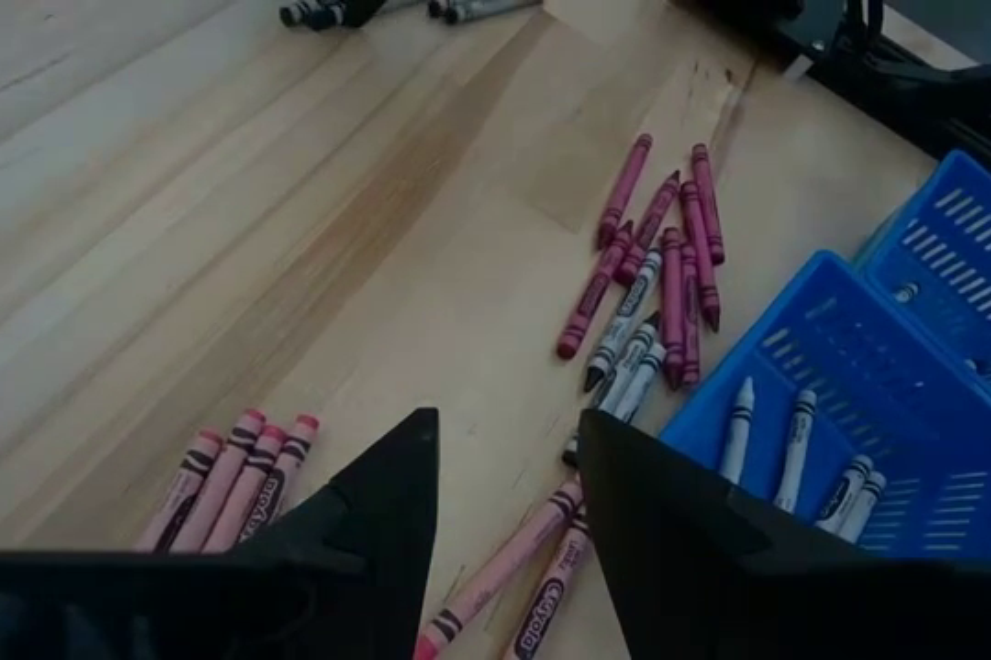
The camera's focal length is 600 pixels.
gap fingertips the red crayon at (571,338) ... 6 inches
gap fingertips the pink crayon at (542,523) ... 5 inches
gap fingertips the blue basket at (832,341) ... 9 inches
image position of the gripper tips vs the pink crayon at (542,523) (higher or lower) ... higher
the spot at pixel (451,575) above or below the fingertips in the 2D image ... below
